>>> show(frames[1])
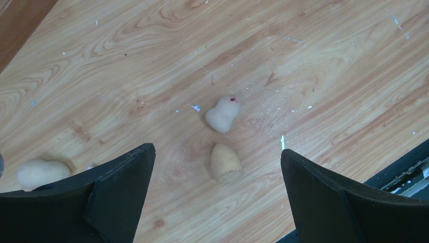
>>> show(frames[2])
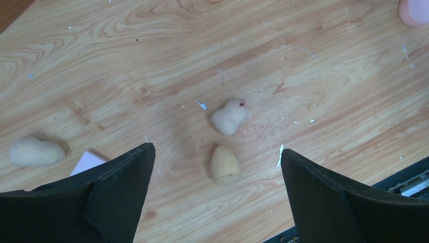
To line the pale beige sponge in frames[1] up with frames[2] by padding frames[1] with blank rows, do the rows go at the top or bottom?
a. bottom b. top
b
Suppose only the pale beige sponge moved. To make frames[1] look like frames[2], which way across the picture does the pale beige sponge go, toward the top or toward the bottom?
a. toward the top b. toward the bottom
b
